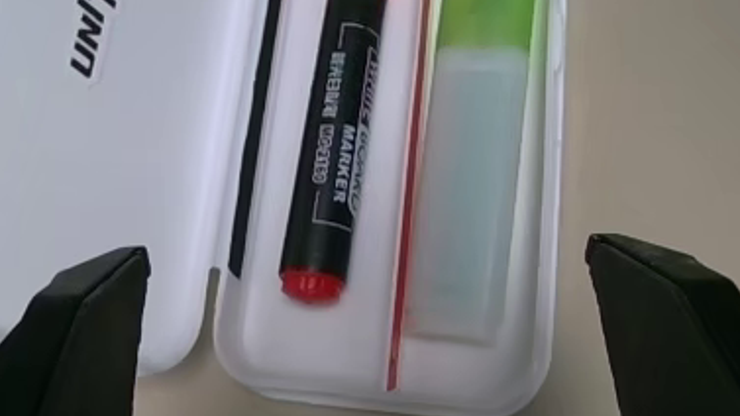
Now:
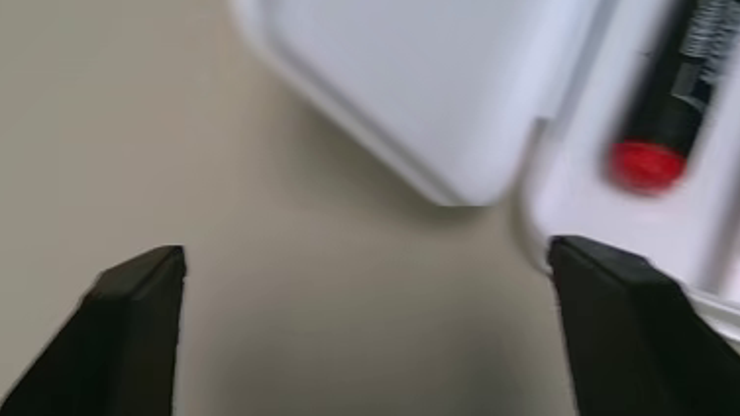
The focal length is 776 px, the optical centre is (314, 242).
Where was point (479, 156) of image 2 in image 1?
[170, 318]
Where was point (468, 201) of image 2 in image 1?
[162, 367]
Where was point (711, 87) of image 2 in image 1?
[347, 203]
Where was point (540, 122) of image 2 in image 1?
[215, 272]
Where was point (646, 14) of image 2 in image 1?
[289, 148]
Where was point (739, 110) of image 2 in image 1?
[377, 213]
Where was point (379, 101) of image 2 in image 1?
hidden
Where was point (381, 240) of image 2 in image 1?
hidden
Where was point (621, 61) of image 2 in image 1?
[278, 195]
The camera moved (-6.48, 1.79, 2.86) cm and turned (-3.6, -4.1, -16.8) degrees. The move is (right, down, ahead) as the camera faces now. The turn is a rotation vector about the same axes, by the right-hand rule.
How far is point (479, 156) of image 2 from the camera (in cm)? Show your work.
Same point in image 1: (170, 318)
Lens distortion: small
With the camera's turn undone = (170, 318) rotated by (3.6, 4.1, 16.8) degrees = (218, 233)
Disparity in x = 218 - 479 = -261 px
Pixels from centre = 218 - 314 = -96 px
Depth = (focal length × move right - pixels from centre × move ahead) / disparity = (776 × (-6.48) - (-96) × 2.86) / (-261) = (-5028.48 - (-274.56)) / (-261) = -4753.92 / (-261) = 18.2 cm
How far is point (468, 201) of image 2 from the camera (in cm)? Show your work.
Same point in image 1: (162, 367)
Lens distortion: small
With the camera's turn undone = (162, 367) rotated by (3.6, 4.1, 16.8) degrees = (197, 277)
Disparity in x = 197 - 468 = -271 px
Pixels from centre = 197 - 314 = -117 px
Depth = (focal length × move right - pixels from centre × move ahead) / disparity = (776 × (-6.48) - (-117) × 2.86) / (-271) = (-5028.48 - (-334.62)) / (-271) = -4693.86 / (-271) = 17.3 cm
